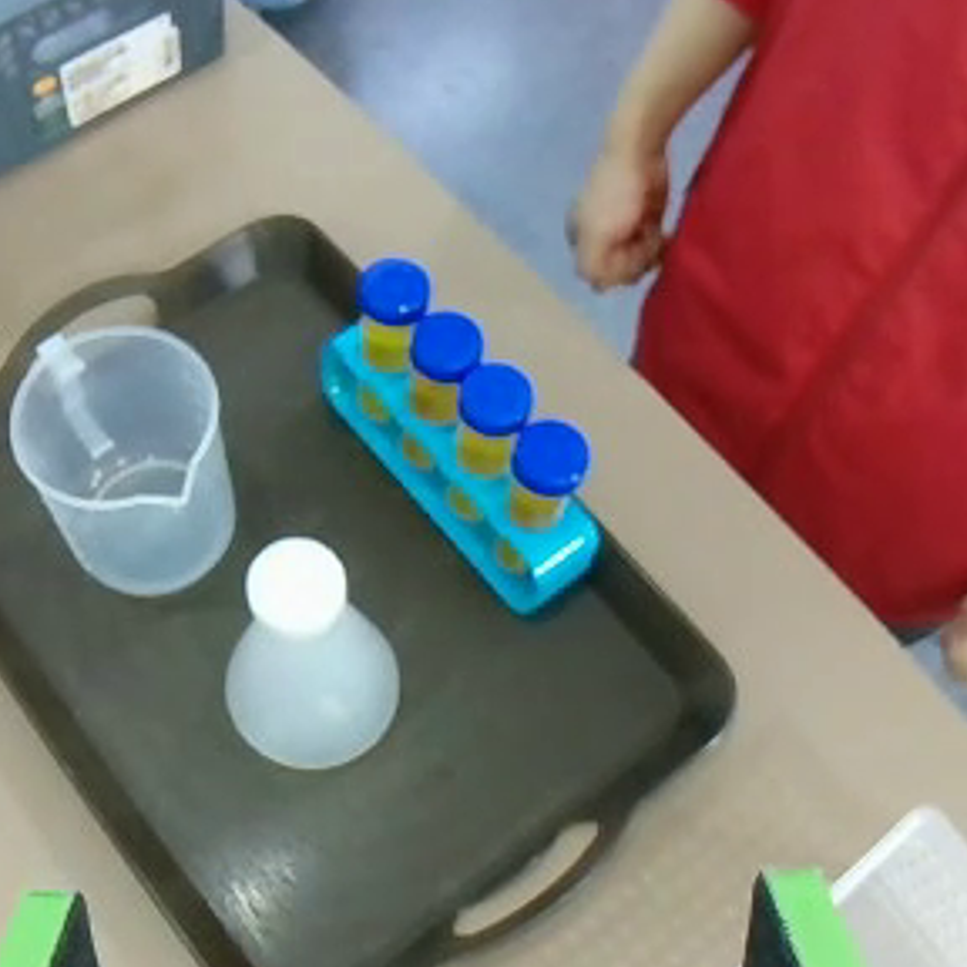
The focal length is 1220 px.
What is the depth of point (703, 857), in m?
0.572
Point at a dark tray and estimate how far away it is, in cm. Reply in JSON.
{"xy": [317, 891], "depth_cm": 55.9}
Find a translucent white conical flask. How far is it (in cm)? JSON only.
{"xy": [310, 683], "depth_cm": 52.1}
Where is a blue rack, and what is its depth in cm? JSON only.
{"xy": [555, 555], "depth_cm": 57.2}
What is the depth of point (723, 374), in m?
0.769
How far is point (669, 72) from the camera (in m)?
0.734
